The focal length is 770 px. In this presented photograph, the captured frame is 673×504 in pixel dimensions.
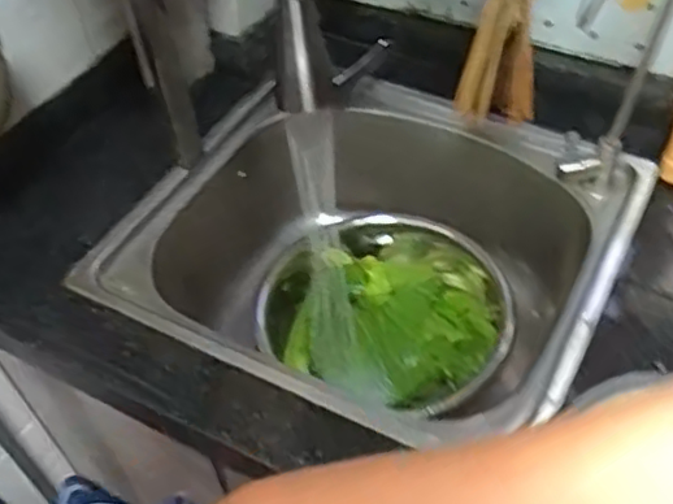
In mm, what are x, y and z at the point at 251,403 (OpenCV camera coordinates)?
(-72, 128, 656)

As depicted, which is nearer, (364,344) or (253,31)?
(364,344)

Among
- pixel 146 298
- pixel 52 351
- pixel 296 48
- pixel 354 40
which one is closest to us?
pixel 296 48

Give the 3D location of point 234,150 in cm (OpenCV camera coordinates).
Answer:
(-11.4, -11.5, 87.3)

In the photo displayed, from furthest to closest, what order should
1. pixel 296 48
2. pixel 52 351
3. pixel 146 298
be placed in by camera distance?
pixel 146 298, pixel 52 351, pixel 296 48

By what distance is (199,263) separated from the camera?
2.874ft

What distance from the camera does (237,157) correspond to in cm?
87.3

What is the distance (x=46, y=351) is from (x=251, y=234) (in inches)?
12.90

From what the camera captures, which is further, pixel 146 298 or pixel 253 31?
pixel 253 31

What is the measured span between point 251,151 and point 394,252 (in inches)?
8.17

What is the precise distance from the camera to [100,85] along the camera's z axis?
88.8 cm

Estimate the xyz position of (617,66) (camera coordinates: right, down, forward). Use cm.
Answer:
(30.6, -20.1, 82.3)

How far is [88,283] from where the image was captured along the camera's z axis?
74.1cm

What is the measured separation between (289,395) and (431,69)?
0.491 m

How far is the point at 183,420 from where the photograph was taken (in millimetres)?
632

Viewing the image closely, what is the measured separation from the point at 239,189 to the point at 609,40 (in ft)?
1.439

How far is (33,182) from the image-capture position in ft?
2.776

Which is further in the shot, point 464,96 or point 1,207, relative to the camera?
point 1,207

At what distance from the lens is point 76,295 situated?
2.362 feet

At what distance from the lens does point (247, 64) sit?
0.917 metres

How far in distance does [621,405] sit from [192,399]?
0.461 metres

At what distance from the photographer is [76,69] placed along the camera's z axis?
91.1 cm

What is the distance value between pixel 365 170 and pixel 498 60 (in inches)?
12.96
